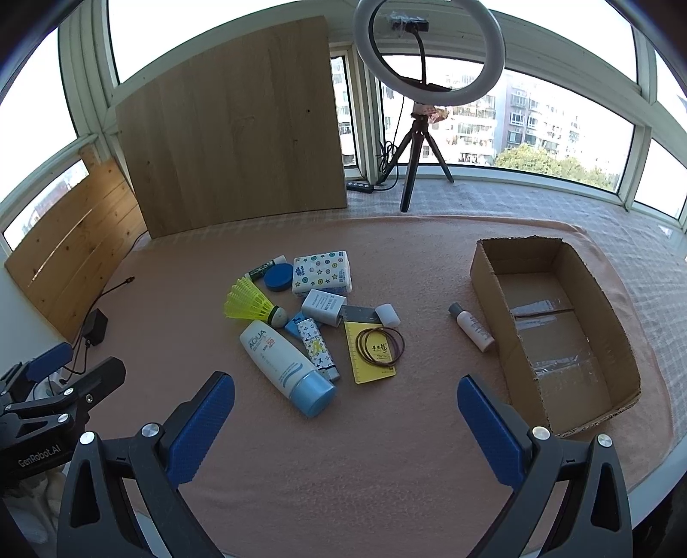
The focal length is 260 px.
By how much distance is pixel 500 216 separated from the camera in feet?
1.476

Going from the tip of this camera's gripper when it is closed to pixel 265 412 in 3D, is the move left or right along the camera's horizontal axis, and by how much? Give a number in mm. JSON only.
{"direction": "left", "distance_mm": 88}

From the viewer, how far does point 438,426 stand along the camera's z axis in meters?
0.233

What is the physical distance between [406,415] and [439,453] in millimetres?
54

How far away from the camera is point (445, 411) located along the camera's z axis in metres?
0.242

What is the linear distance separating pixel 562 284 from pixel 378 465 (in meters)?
0.366

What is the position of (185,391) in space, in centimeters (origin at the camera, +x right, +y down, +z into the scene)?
(-20.9, 12.2, 28.8)

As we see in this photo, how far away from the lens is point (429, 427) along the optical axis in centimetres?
23.4

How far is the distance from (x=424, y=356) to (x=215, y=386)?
24.5 cm

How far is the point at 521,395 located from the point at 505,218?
0.367 meters

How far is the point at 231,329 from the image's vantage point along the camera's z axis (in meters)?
0.347

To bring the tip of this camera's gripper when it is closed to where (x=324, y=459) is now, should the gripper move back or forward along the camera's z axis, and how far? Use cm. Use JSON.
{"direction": "forward", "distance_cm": 9.7}

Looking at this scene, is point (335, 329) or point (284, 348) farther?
point (335, 329)

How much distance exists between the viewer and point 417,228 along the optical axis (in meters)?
0.441

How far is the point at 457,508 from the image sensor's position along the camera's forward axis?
173mm

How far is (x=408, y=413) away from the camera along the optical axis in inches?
9.75

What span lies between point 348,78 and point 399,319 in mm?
493

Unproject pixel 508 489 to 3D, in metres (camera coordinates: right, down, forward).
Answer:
(0.161, 0.188, 0.172)

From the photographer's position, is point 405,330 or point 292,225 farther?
point 292,225

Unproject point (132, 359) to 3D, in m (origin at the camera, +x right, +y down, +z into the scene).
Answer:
(-0.351, 0.102, 0.327)

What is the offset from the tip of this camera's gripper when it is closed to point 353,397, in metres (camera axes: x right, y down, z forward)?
(0.008, 0.068, 0.138)

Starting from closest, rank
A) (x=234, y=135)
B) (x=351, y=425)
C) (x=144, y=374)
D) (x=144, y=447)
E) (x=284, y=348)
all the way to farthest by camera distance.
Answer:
(x=144, y=447) < (x=351, y=425) < (x=284, y=348) < (x=144, y=374) < (x=234, y=135)

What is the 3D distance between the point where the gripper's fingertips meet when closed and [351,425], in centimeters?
15.0

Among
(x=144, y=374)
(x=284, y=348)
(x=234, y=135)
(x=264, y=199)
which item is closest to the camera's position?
(x=284, y=348)

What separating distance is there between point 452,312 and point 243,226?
1.462 ft

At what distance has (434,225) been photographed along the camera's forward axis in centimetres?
44.3

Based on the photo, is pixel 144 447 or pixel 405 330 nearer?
pixel 144 447
